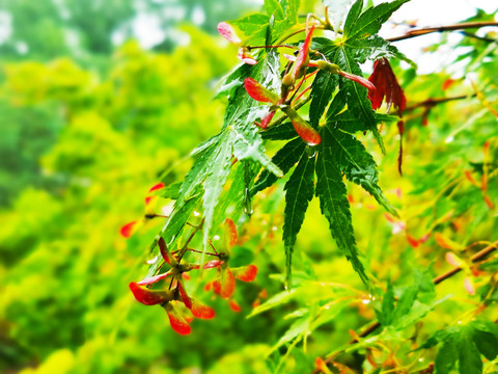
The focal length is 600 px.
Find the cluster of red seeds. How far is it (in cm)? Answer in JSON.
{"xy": [181, 274], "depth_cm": 18.7}
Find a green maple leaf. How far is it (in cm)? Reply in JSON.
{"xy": [336, 203], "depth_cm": 18.7}
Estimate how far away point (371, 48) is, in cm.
19.0
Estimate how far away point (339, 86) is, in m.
0.19
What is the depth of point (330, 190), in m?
0.19
